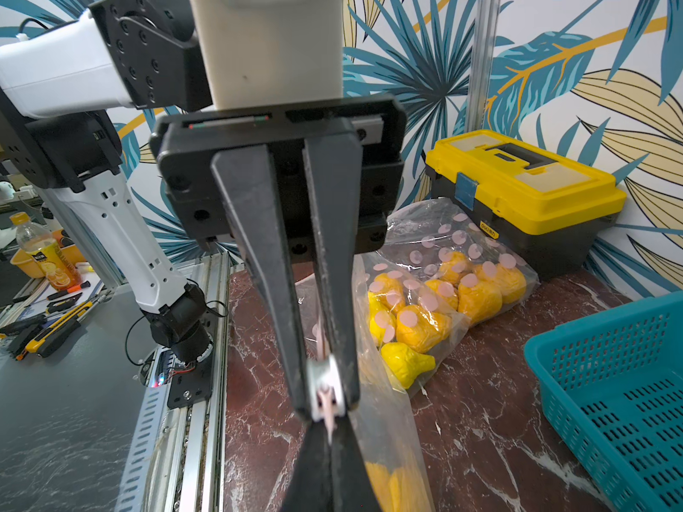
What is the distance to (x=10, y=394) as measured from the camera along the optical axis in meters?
0.515

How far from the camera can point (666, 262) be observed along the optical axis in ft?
1.596

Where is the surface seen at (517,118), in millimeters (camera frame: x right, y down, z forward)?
(399, -292, 674)

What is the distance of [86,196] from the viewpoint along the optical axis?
0.319 metres

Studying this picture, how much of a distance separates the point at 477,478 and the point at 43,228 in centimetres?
101.6

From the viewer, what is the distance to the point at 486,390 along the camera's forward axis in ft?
1.431

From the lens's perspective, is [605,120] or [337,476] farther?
[605,120]

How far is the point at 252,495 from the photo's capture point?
36.8 cm

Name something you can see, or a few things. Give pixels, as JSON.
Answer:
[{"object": "slider", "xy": [324, 376]}]

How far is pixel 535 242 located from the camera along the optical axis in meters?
0.492

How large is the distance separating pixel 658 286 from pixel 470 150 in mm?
386

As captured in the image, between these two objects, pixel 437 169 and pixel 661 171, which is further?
pixel 437 169

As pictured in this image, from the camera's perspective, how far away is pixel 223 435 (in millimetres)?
434

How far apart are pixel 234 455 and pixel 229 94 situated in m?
0.455

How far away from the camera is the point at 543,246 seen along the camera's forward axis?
1.653 ft

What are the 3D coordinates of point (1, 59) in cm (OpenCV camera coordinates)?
(-29.4, -15.9, 23.0)

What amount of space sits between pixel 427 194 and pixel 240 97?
0.847m

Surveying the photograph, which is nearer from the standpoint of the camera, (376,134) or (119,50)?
(376,134)
